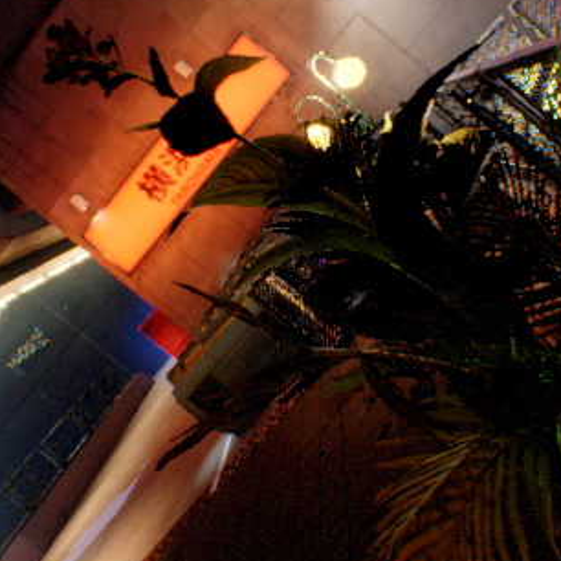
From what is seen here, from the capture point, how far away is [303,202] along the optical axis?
6.47ft

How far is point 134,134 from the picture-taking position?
14.8 meters

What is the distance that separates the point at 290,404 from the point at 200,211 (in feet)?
29.9

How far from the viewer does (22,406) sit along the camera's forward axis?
44944 mm

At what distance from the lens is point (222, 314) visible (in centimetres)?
780

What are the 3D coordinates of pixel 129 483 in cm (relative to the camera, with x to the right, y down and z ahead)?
(-327, 428, 1363)

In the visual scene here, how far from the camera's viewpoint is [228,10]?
13.8 meters

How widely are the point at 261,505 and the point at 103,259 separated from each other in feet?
37.2

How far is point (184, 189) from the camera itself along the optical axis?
1490cm

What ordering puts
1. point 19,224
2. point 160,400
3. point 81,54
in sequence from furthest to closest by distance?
point 160,400 → point 19,224 → point 81,54

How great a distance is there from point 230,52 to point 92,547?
10989 millimetres

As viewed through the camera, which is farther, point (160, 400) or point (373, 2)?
point (160, 400)

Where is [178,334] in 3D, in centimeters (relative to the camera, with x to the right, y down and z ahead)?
(-274, 136, 1633)

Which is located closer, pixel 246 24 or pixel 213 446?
pixel 213 446

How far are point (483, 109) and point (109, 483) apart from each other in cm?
1590

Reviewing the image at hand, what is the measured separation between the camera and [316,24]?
13.8m

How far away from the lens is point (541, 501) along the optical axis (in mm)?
1391

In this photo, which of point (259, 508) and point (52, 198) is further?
point (52, 198)

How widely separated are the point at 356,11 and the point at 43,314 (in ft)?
118

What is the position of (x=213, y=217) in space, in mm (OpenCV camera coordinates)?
(-1734, -1716, 15237)

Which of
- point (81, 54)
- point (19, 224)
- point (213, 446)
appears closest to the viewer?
point (81, 54)

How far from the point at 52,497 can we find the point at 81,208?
9826mm

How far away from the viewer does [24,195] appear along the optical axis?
607 inches
